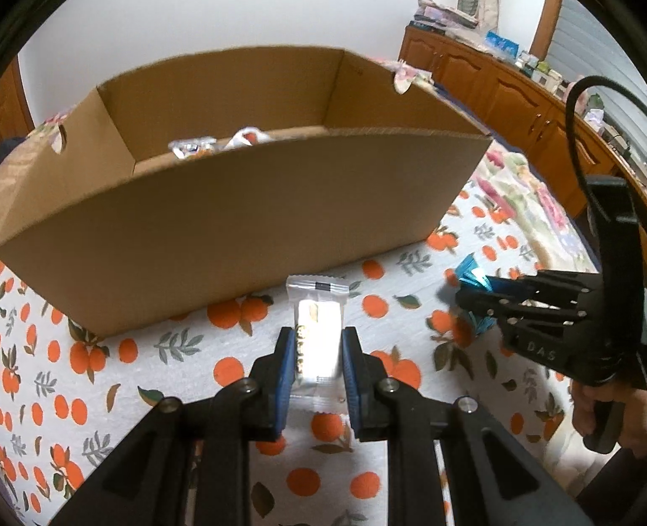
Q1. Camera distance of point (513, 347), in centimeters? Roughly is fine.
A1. Approximately 12 cm.

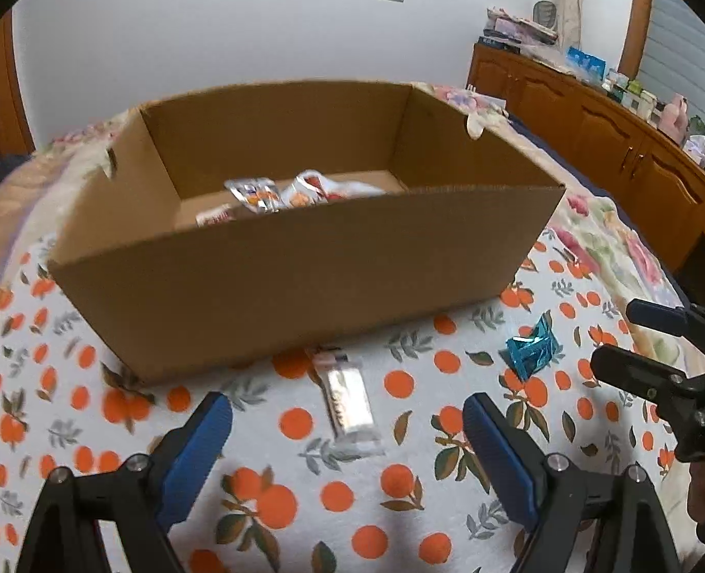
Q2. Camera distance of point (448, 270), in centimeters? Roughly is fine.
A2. Approximately 20 cm.

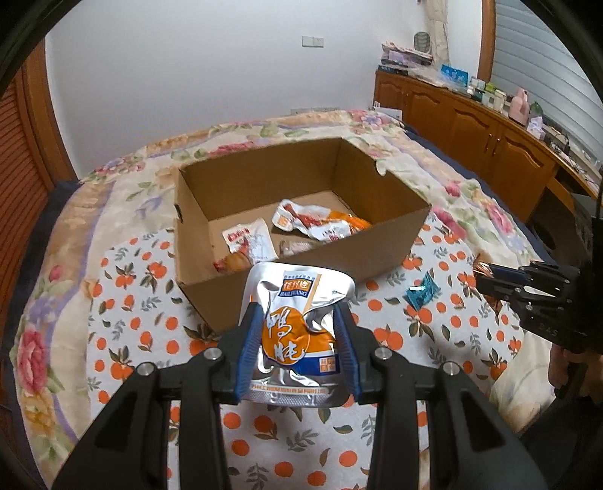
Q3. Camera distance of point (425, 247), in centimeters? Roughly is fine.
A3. Approximately 38 cm.

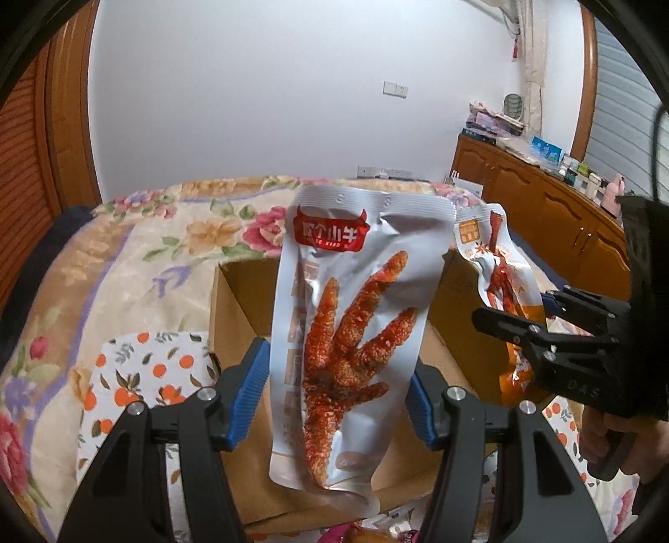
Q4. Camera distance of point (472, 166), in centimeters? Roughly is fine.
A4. Approximately 150 cm.

